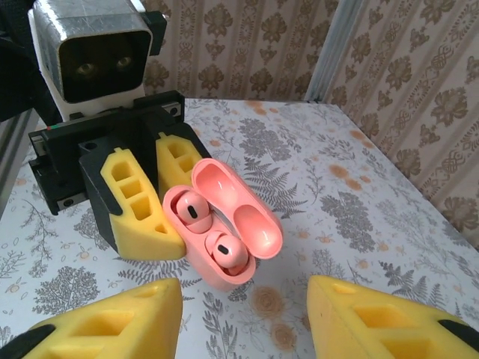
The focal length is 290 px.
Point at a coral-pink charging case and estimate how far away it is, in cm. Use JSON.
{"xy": [227, 194], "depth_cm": 15.2}
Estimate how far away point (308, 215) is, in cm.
47.8
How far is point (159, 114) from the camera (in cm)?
18.9
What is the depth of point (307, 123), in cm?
70.8
